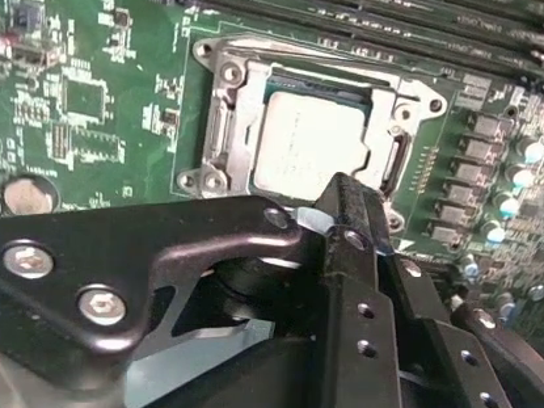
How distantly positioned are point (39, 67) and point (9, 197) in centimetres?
6.0

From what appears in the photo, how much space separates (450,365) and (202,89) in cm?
16.0

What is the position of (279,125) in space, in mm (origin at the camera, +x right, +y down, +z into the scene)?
(4, -31, 211)

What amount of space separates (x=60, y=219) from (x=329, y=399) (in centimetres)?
4.9

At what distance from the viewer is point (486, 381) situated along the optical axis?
0.277ft

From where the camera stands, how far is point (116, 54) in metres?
0.211

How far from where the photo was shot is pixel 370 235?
0.132 metres

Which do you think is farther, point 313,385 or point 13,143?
point 13,143

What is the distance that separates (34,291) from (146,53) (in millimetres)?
159

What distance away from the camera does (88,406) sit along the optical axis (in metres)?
0.068

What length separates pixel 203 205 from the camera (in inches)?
4.14

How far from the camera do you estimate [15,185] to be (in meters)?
0.232

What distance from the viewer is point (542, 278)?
0.245m

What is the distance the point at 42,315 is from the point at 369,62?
0.552 feet

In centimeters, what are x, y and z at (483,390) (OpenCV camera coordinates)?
(3.5, 3.1, 8.1)

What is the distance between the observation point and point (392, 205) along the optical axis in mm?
232

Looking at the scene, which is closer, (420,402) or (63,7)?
(420,402)

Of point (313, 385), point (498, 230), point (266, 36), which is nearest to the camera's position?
point (313, 385)

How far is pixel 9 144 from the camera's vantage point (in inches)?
9.09

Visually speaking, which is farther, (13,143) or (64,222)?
(13,143)

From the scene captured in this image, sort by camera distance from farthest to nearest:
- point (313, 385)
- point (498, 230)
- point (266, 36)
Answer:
point (498, 230)
point (266, 36)
point (313, 385)

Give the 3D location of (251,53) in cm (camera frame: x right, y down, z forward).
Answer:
(-0.8, -5.8, 20.5)

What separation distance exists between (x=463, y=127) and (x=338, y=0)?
73mm
